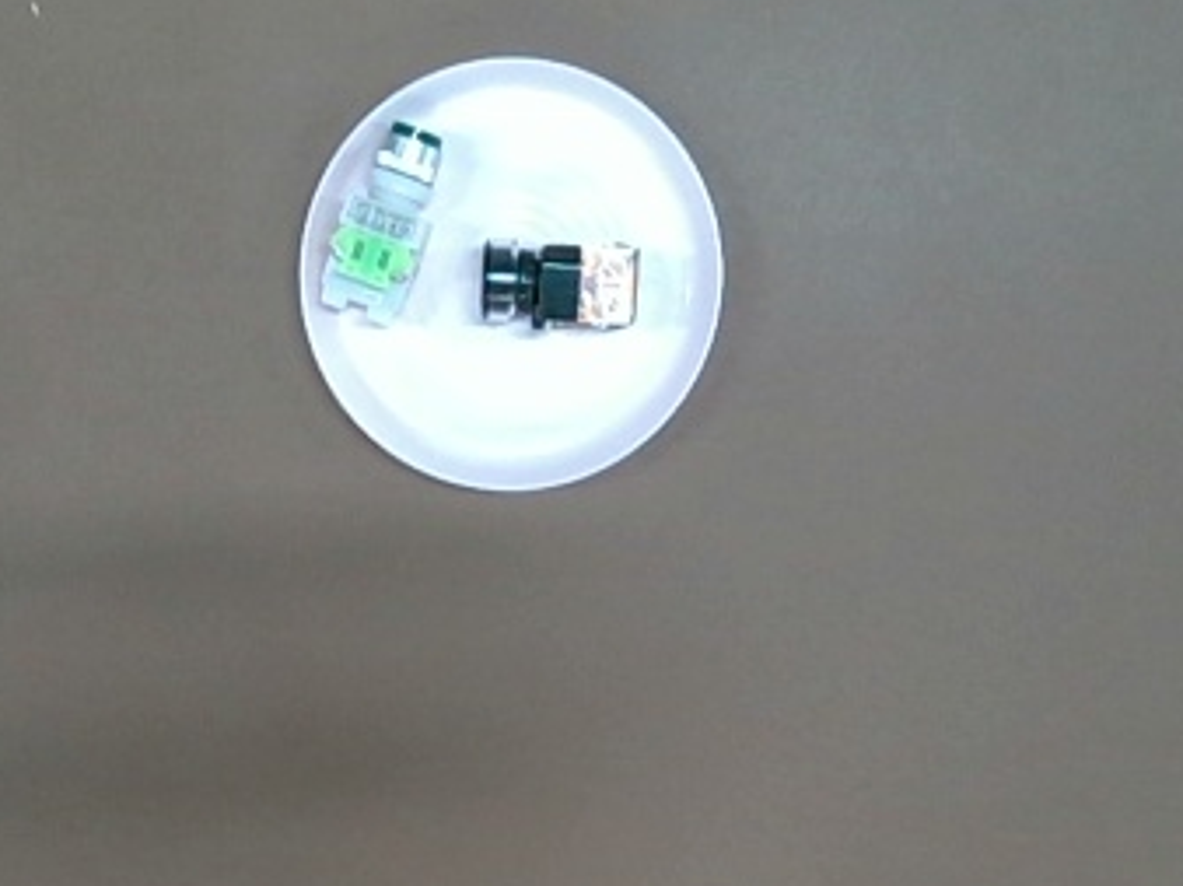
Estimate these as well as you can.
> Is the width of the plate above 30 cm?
no
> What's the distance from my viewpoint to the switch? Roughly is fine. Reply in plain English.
Measured from the camera, the switch is 59 cm away.
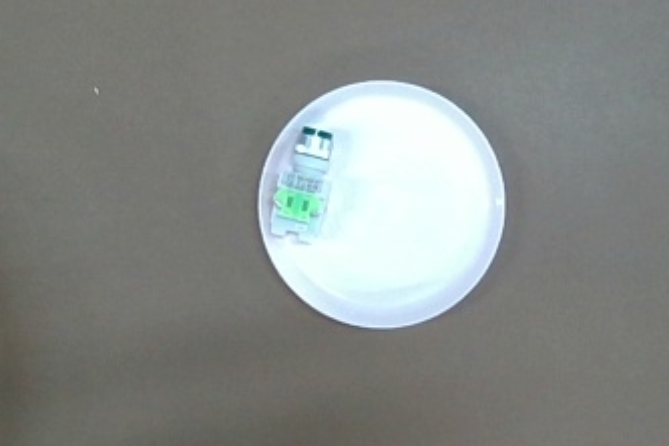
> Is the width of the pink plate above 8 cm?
yes
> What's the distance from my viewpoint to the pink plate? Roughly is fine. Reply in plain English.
Measured from the camera, the pink plate is 59 cm away.
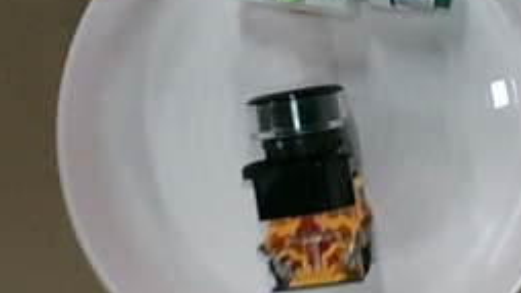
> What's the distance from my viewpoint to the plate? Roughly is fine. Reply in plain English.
Measured from the camera, the plate is 30 cm away.
